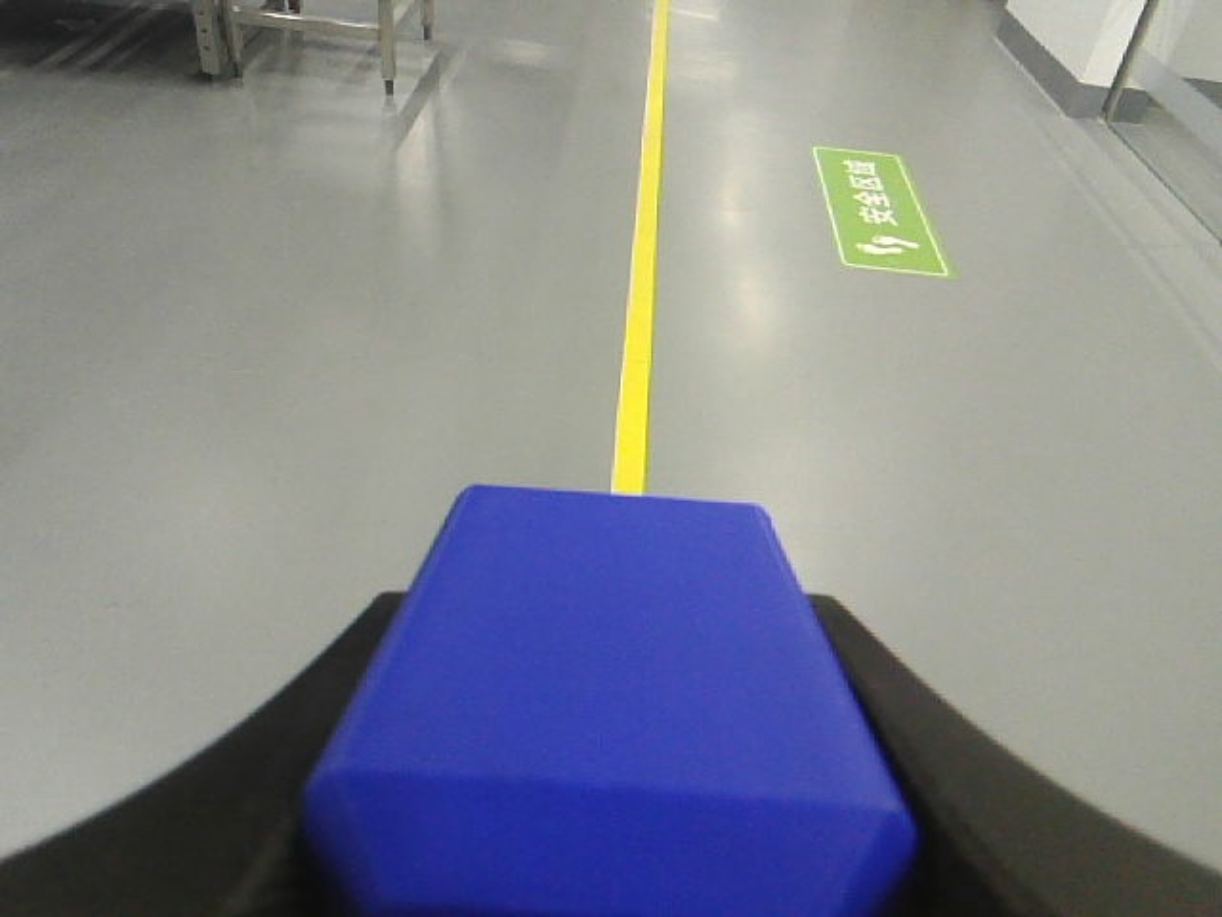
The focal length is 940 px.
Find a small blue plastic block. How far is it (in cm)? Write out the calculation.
Position in the image: (604, 721)
Edges: (352, 702), (854, 702)
Size in pixels = 854 - 352 = 502 px
Actual size: about 4.7 cm
Depth = focal length * actual size / size in pixels = 940 * 4.7 / 502 = 8.8 cm
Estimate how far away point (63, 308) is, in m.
1.860
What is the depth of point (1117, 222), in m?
2.679
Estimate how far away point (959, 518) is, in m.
1.616
